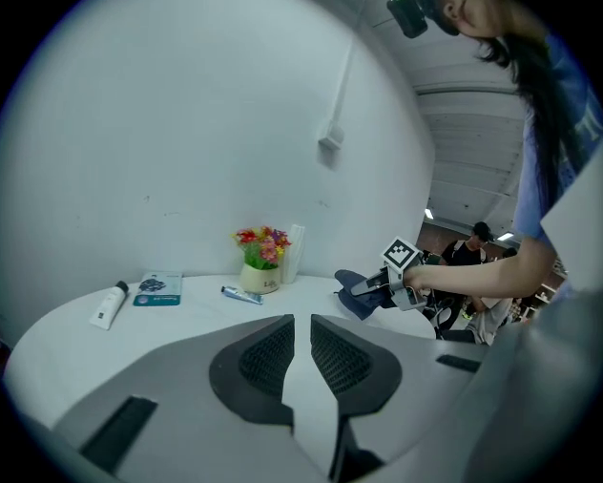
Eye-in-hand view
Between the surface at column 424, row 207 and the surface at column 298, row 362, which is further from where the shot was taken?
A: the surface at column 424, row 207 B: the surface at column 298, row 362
A
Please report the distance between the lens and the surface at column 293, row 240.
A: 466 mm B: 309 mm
A
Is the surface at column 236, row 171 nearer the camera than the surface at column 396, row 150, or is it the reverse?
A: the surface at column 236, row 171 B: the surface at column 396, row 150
A
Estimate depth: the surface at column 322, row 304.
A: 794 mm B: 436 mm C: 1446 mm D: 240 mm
B
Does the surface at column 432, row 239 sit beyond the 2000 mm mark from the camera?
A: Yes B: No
A
